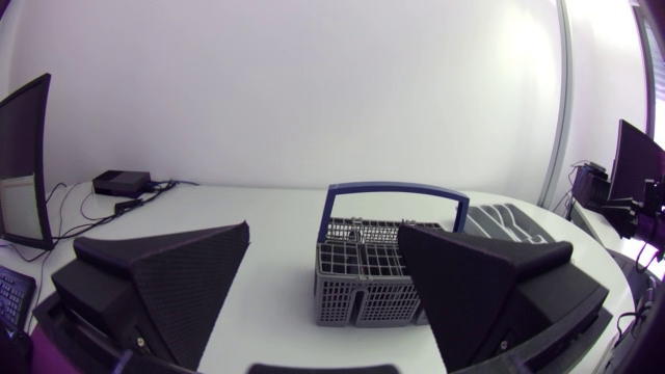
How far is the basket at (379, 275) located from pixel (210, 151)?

0.687 metres.

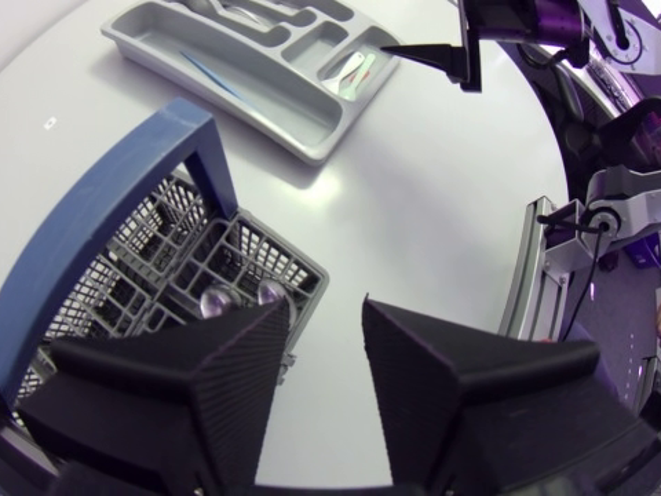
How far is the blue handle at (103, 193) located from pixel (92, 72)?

0.414 metres.

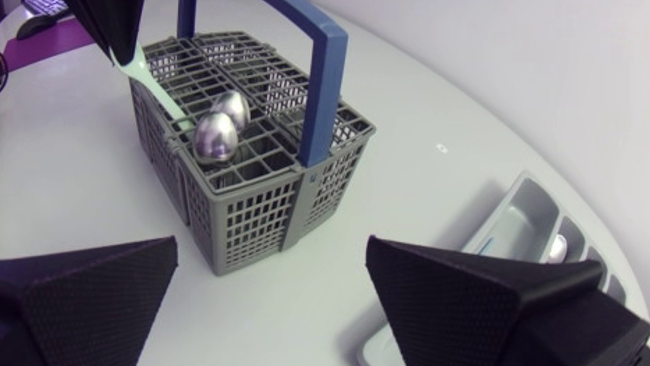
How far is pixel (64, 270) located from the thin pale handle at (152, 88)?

0.181 metres.

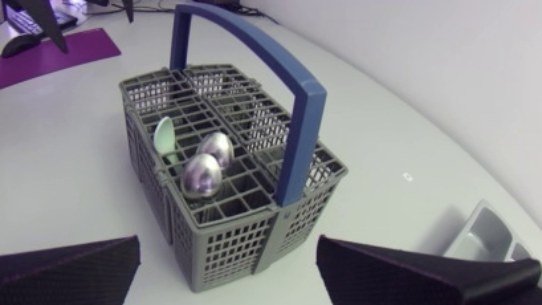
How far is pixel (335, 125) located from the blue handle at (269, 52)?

0.382 metres.

